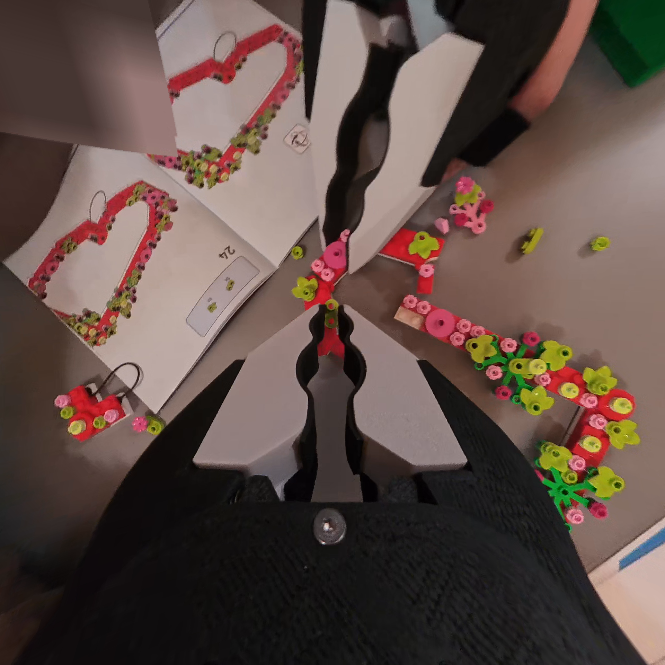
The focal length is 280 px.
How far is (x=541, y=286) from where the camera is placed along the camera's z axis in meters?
0.162

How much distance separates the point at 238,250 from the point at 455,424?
0.521 ft

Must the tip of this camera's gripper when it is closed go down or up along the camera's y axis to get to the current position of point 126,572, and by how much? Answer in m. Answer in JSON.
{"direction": "down", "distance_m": 0.052}

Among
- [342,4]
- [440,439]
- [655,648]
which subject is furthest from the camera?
[655,648]

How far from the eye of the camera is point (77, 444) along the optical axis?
188mm

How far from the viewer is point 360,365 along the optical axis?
9.6 cm

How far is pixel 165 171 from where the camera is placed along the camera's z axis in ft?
0.616

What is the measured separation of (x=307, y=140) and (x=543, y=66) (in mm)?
126

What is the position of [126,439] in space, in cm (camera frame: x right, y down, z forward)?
(-13.6, 7.1, 18.4)

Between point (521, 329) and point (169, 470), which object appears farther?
point (521, 329)

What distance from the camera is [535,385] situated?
0.155m

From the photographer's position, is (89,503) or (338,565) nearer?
(338,565)

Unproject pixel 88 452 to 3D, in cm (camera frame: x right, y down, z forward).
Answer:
(-16.3, 8.0, 18.6)

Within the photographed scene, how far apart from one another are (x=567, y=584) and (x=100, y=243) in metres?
0.266

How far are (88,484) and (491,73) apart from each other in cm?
29.4

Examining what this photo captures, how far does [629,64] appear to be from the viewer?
0.153m

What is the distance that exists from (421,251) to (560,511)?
0.507 feet

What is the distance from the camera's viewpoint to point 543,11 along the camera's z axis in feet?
0.239

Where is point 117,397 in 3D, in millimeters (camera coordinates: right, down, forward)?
(-139, 42, 180)

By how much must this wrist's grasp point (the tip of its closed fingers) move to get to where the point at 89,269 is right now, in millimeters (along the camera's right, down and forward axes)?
(-167, -30, 39)

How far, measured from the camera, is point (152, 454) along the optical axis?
0.067 m

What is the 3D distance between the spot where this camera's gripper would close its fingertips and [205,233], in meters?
0.100

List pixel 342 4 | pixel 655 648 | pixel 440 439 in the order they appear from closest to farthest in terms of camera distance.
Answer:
pixel 440 439, pixel 342 4, pixel 655 648

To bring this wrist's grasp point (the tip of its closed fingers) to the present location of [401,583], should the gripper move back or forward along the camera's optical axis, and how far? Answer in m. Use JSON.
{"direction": "back", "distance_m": 0.110}

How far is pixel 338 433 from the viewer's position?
170mm

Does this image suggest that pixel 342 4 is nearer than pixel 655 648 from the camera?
Yes

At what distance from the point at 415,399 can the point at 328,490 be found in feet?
0.393
